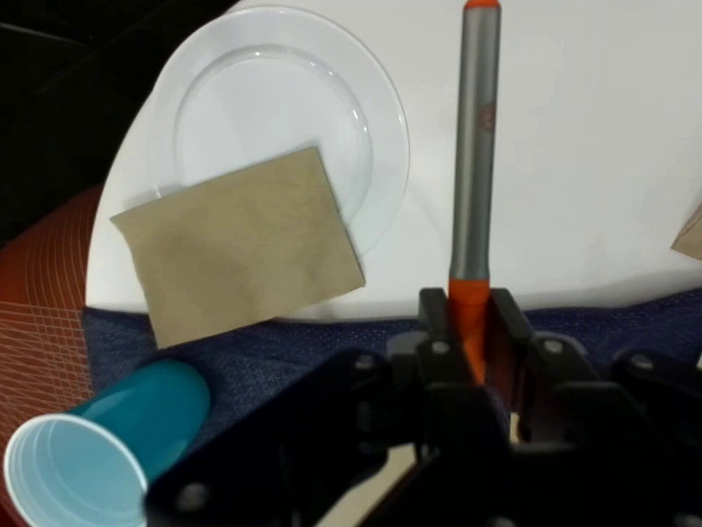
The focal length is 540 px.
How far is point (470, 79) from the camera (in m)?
0.147
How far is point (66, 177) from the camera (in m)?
1.194
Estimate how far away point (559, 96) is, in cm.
32.1
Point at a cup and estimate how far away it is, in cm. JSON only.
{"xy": [150, 416], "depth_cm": 34.6}
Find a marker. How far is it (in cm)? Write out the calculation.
Location: (475, 147)
Edges: (454, 191), (492, 192)
Size in the image = sqrt((492 - 454)^2 + (192 - 191)^2) = 38 px
Real size: about 1.0 cm
Depth = focal length * real size / size in the image = 540 * 1.0 / 38 = 14.2 cm
